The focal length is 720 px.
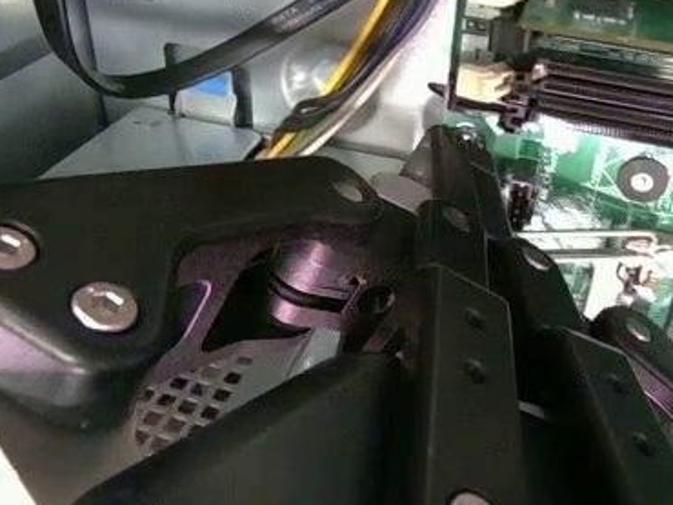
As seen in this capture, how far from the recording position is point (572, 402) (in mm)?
89

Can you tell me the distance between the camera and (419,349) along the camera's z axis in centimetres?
8.4

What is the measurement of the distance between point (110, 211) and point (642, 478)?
6.6cm

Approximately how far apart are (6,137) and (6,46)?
2.5 cm

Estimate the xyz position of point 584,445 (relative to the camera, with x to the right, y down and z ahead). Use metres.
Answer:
(0.029, 0.023, 0.082)

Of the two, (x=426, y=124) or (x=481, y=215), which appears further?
(x=426, y=124)

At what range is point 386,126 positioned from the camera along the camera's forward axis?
194 mm

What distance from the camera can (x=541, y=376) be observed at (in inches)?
3.89

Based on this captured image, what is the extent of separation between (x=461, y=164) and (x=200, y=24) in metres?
0.094

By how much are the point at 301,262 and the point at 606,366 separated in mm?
47

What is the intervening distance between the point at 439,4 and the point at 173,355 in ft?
0.368

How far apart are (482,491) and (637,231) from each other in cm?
12.3

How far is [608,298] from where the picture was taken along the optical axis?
0.593 feet

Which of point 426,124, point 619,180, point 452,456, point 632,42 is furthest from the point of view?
point 426,124

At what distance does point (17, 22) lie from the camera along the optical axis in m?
0.187

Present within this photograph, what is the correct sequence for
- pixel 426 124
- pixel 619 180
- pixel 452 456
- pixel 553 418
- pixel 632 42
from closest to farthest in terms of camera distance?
1. pixel 452 456
2. pixel 553 418
3. pixel 632 42
4. pixel 619 180
5. pixel 426 124

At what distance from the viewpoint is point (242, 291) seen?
0.373 feet

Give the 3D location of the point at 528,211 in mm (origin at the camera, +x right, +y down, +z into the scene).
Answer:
(47, -10, 174)

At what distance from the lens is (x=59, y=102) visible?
21.2cm

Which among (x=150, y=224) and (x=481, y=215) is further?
(x=481, y=215)

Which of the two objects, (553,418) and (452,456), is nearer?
(452,456)

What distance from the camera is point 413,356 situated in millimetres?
84

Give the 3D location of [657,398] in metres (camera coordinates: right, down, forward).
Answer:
(0.049, 0.023, 0.108)
